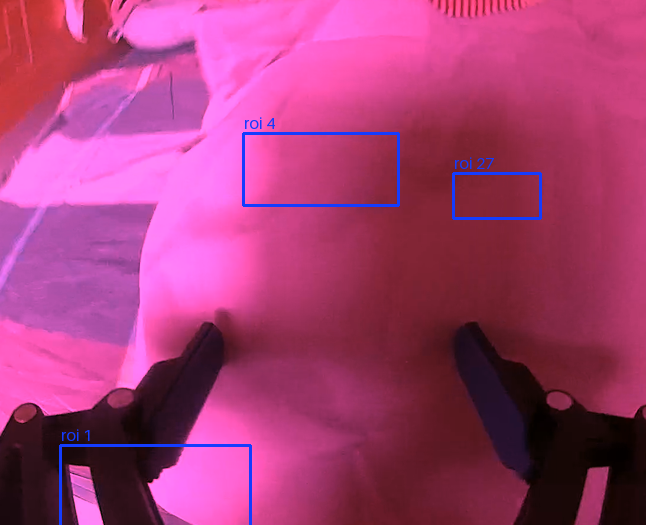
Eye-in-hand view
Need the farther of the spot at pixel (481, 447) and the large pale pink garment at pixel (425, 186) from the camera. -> large pale pink garment at pixel (425, 186)
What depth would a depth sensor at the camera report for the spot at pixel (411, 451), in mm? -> 98
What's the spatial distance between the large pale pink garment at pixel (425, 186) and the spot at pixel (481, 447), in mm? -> 89
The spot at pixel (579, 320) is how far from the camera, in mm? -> 100
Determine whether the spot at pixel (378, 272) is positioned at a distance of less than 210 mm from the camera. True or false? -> true
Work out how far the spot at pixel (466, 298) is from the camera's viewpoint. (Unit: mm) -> 108
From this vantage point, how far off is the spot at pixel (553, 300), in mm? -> 103
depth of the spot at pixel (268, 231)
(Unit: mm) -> 119
